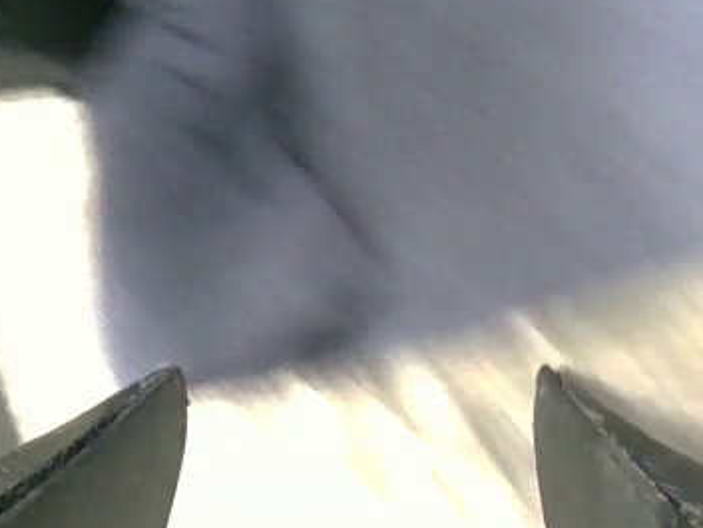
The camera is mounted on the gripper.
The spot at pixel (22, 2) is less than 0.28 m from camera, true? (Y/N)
Y

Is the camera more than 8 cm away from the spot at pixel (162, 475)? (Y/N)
Y

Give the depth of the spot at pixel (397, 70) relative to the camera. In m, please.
I'd say 0.160 m.

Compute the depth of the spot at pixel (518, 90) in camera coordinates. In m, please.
It's roughly 0.140 m from the lens.

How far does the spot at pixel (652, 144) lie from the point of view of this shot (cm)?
Around 12.4 cm.

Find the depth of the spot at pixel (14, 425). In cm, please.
Around 38.8 cm.

